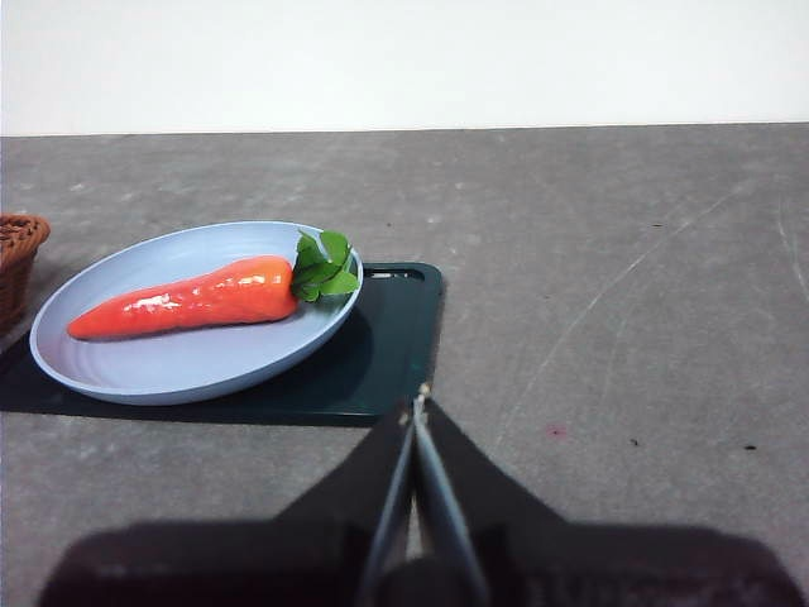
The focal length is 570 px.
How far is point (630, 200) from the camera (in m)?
0.521
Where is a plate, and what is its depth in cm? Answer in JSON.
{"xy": [178, 367], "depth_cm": 33.5}
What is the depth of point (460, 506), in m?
0.082
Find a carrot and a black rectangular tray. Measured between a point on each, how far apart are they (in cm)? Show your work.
Carrot: pixel (254, 290), depth ≈ 34.7 cm
Black rectangular tray: pixel (374, 363), depth ≈ 33.4 cm
Gap across the image ≈ 8.6 cm
Depth gap = 34.7 − 33.4 = 1.3 cm
Straight-line distance = √(gap across the image² + depth gap²) = √(8.6² + 1.3²) = 8.7 cm
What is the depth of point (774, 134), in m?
0.652
